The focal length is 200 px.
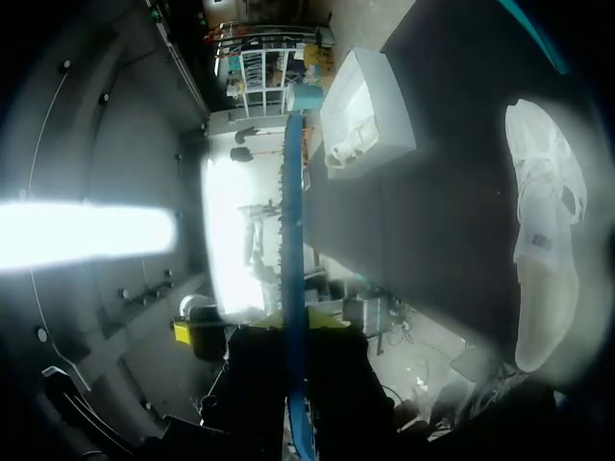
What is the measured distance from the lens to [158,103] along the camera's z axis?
2515 mm

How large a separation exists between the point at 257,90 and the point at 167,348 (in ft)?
16.411

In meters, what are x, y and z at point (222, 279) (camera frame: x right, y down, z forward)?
(-1.861, 1.093, 4.507)

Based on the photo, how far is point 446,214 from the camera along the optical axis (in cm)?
31.3

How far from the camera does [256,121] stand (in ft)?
14.785

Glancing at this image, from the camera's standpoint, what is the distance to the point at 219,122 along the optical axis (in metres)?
4.483

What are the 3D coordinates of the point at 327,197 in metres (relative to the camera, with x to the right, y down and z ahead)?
(0.148, -0.200, 1.123)

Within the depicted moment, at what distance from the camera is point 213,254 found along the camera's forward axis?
4.539 metres

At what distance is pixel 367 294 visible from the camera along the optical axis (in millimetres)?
1909

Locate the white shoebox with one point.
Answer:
[370,107]

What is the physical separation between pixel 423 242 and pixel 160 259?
382.0cm

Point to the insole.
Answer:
(546, 312)

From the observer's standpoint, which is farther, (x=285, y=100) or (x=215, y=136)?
(x=215, y=136)

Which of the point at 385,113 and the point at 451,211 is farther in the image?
the point at 385,113

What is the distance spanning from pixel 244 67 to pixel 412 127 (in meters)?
3.614

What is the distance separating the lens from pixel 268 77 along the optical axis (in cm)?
302.8

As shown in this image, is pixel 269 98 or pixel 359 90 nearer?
pixel 359 90

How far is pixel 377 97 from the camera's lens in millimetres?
343

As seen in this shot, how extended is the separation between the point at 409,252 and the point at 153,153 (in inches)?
165.24
